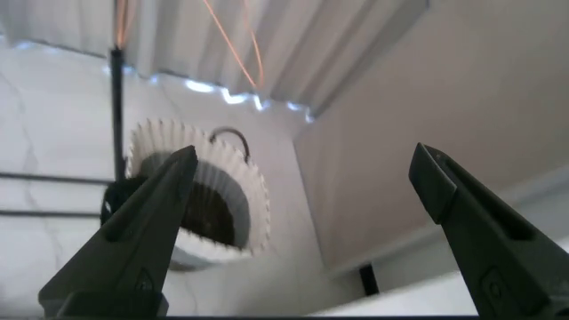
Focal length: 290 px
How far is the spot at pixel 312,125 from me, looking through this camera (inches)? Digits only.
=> 67
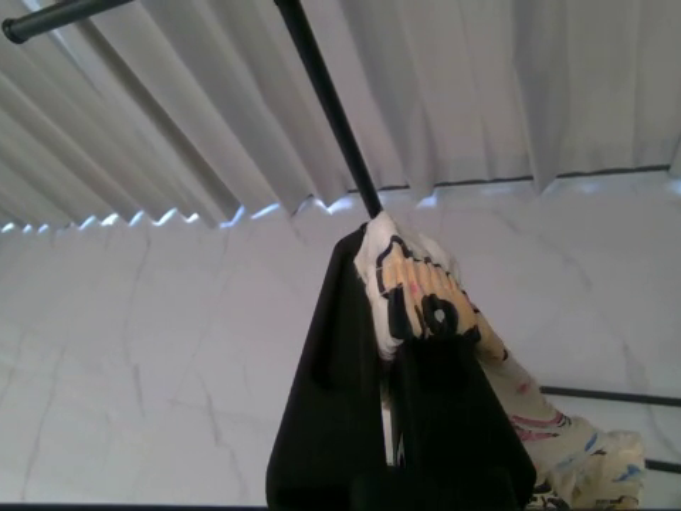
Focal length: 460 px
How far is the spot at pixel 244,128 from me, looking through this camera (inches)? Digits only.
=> 65
